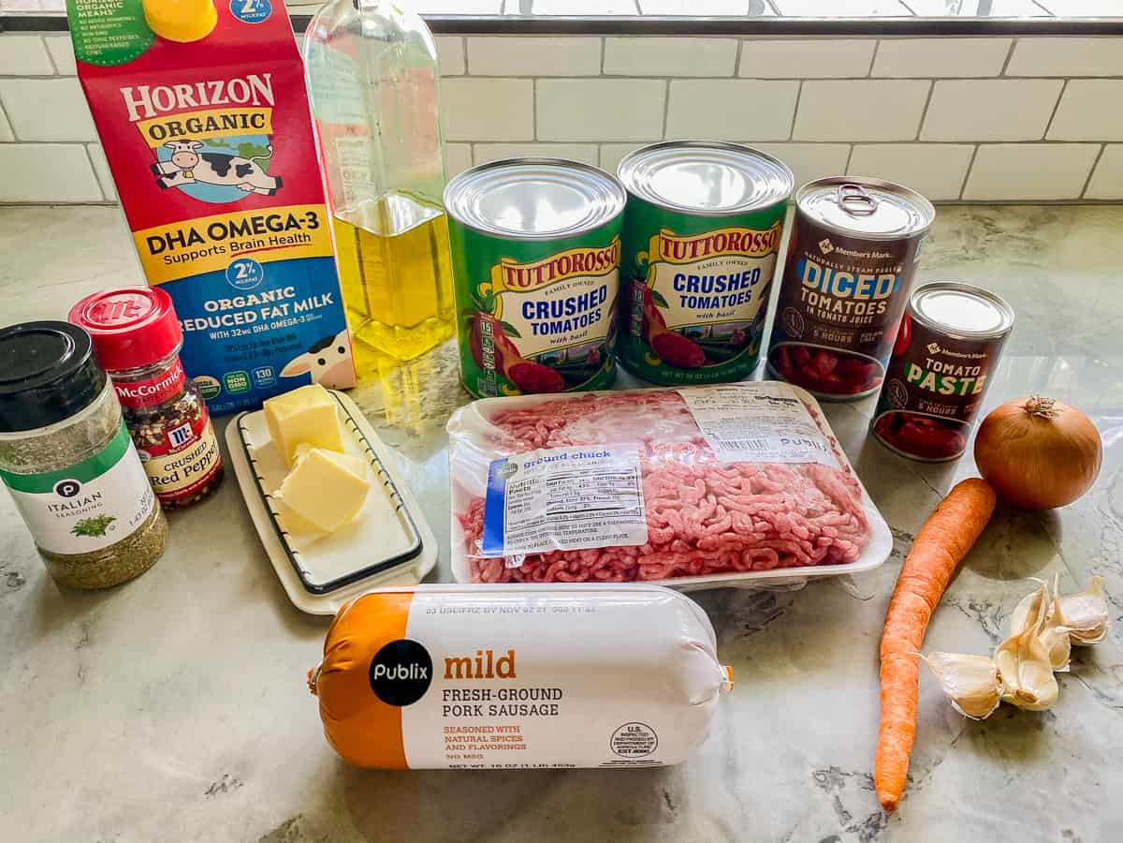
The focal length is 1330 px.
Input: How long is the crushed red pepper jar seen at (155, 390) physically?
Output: 11.5 centimeters
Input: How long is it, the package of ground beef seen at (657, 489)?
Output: 21.2 centimeters
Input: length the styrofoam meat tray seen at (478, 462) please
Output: 23.7 centimeters
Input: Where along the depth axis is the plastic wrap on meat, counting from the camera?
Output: 66.7 centimeters
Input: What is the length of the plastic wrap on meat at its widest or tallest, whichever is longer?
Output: 20.9 centimeters
